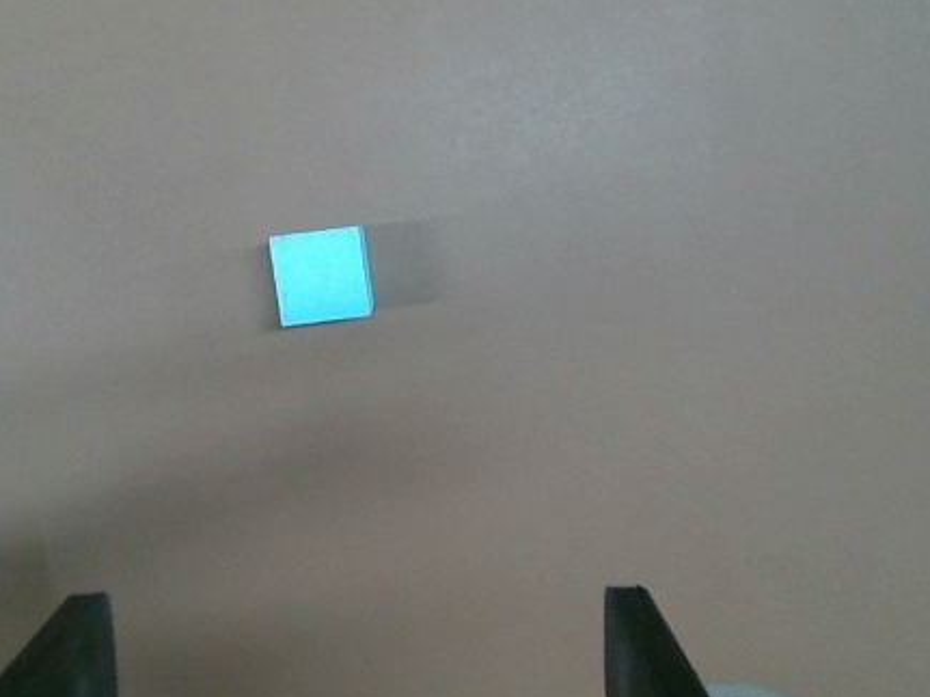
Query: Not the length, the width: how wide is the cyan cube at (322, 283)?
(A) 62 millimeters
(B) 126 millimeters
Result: (A) 62 millimeters
